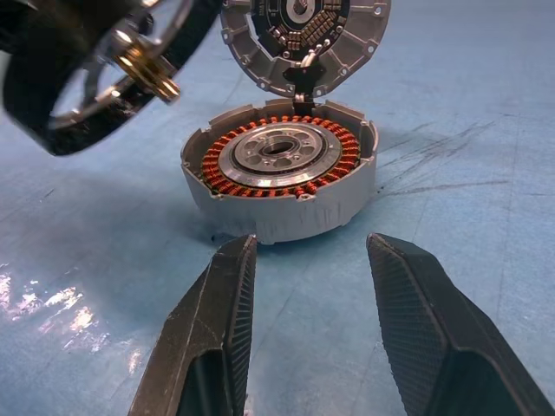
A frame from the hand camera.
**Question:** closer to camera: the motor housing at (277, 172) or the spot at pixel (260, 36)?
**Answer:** the motor housing at (277, 172)

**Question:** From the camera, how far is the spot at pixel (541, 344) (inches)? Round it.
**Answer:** About 4 in.

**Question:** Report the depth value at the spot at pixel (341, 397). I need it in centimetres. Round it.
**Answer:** Estimated at 11 cm.

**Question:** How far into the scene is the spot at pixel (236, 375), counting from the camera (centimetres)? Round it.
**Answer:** About 6 cm from the camera.

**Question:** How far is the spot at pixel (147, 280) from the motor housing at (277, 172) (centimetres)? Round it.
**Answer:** Approximately 8 cm.

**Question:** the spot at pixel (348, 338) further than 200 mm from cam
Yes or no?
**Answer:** no

